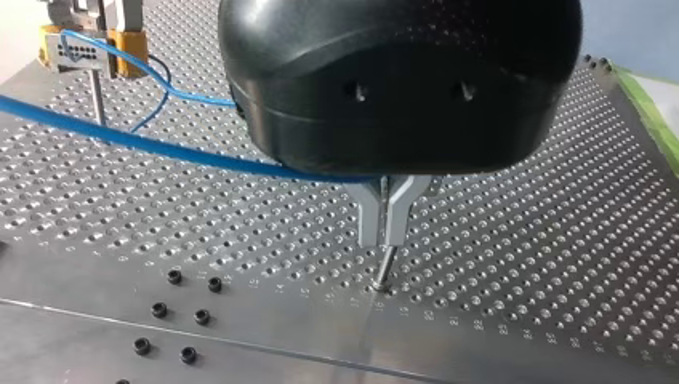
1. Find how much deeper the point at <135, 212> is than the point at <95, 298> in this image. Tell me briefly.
That's about 70 millimetres.
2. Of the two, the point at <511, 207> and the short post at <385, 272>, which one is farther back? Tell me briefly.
The point at <511, 207> is more distant.
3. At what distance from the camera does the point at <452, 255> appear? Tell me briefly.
It's 444 millimetres away.
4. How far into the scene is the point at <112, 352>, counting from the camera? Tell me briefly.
Close to 316 millimetres.
